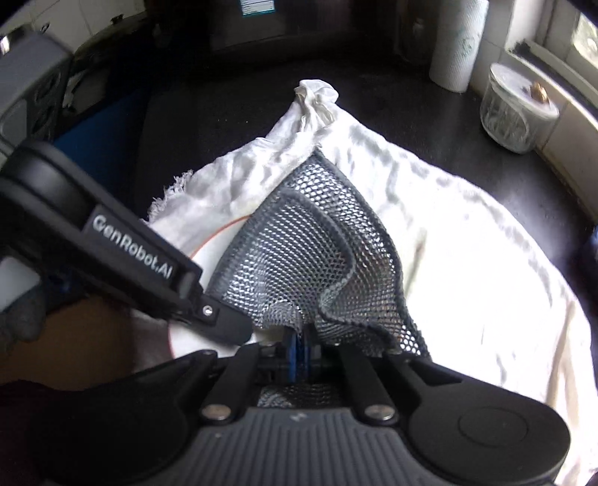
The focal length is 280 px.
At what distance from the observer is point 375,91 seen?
12.58 inches

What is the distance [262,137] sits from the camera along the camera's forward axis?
27.9 centimetres

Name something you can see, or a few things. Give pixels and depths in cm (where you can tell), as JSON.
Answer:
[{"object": "spread white cloth", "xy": [467, 262], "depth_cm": 19.5}, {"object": "upright paper towel roll", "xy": [456, 45]}, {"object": "lidded glass jar", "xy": [516, 108]}, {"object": "dark table", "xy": [232, 101], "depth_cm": 32.3}]

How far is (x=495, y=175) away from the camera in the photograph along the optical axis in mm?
240

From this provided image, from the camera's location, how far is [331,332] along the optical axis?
0.377 ft

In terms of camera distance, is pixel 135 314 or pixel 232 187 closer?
pixel 135 314

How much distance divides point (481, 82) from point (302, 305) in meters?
0.46

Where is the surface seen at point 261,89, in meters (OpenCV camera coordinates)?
(-0.055, -0.240, 0.333)

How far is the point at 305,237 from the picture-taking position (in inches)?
5.20

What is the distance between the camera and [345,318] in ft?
0.37

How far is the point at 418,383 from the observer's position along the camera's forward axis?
64mm

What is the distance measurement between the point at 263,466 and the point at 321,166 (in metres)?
0.12

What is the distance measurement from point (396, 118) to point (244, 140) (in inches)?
7.10

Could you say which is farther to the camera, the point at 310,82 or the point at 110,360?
the point at 310,82

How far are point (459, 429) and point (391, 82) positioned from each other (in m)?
0.43

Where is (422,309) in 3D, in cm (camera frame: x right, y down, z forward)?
(8.6, 3.4, 18.0)

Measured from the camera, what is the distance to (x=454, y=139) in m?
0.27

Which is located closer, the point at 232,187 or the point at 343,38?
the point at 232,187
